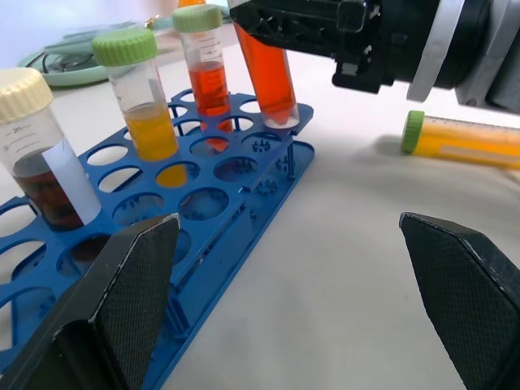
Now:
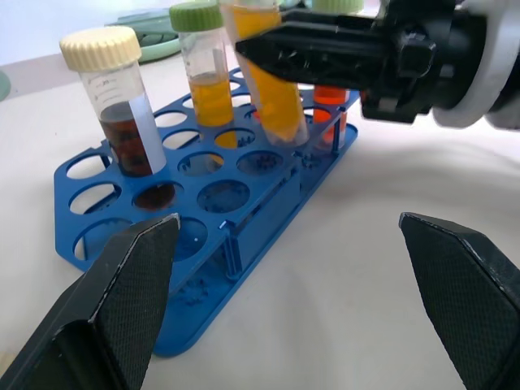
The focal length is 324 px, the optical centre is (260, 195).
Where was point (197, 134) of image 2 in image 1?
[138, 170]
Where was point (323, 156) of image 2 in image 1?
[279, 181]
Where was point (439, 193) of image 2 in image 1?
[397, 215]
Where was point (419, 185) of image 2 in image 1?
[377, 208]
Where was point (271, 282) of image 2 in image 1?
[224, 336]
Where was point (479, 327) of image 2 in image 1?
on the gripper
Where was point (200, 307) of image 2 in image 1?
hidden
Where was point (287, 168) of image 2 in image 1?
[233, 207]
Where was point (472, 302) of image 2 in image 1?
on the gripper
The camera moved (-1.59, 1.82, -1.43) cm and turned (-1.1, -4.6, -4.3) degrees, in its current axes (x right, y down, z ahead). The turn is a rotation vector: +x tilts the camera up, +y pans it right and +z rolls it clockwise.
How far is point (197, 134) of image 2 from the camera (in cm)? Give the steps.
In image 1: (138, 170)
Lens distortion: small
Without the rotation = (138, 170) rotated by (1.1, 4.6, 4.3) degrees = (169, 157)
Parallax in x = 169 - 197 = -28 px
Pixels from centre = 169 - 260 = -91 px
Depth = (focal length × move right - pixels from centre × move ahead) / parallax = (324 × (-1.59) - (-91) × (-1.43)) / (-28) = (-515.16 - 130.13) / (-28) = -645.29 / (-28) = 23.0 cm
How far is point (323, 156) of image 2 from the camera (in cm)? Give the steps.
In image 1: (279, 181)
Lens distortion: small
Without the rotation = (279, 181) rotated by (1.1, 4.6, 4.3) degrees = (307, 177)
Parallax in y = 177 - 156 = 21 px
Pixels from centre = 177 - 195 = -18 px
Depth = (focal length × move down - pixels from centre × move ahead) / parallax = (324 × 1.82 - (-18) × (-1.43)) / 21 = (589.68 - 25.74) / 21 = 563.94 / 21 = 26.9 cm
